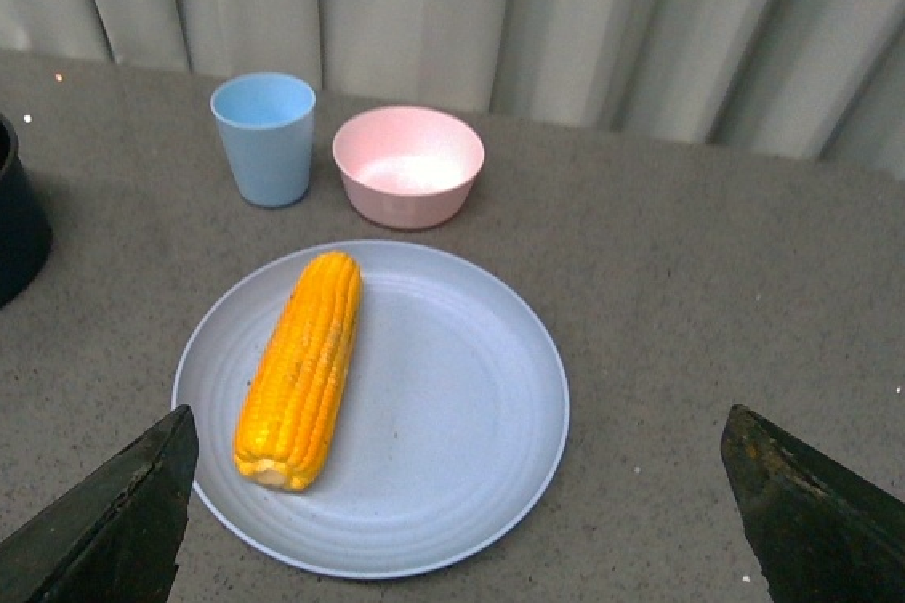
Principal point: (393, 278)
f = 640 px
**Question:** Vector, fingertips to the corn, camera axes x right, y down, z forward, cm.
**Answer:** (-5.7, 2.3, 24.7)

